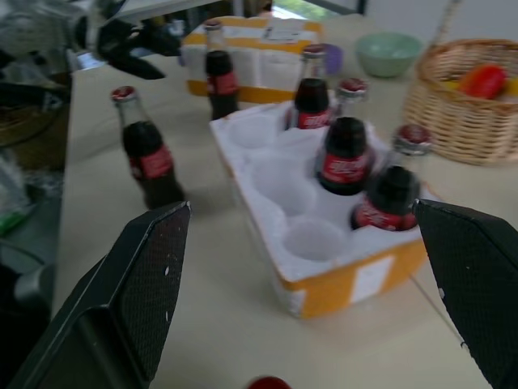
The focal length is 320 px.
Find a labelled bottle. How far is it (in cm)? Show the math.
Position in the image: (222, 83)
Endpoints: (206, 70), (232, 66)
Span in the image = √((232 - 206)² + (70 - 66)²) = 26 px
True span ≈ 4.0 cm
Depth = focal length · true span / span in the image = 320 · 4.0 / 26 = 49.2 cm
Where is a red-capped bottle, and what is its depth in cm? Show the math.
Position in the image: (346, 157)
Endpoints: (336, 192), (366, 86)
Span in the image = √((366 - 336)² + (192 - 86)²) = 110 px
True span ≈ 11.3 cm
Depth = focal length · true span / span in the image = 320 · 11.3 / 110 = 32.9 cm
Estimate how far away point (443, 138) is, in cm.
45.1
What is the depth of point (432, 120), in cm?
44.9
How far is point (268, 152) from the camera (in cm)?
37.0
